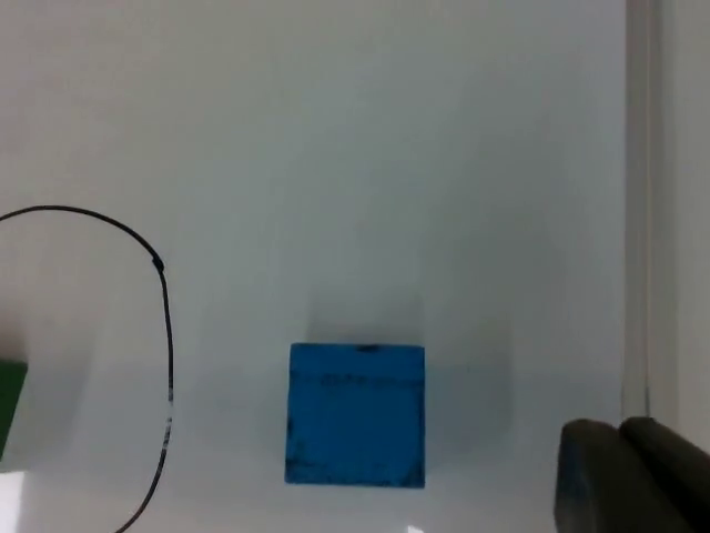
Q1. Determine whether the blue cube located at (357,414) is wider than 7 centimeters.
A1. no

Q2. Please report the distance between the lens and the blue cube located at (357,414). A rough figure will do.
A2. 0.25 meters

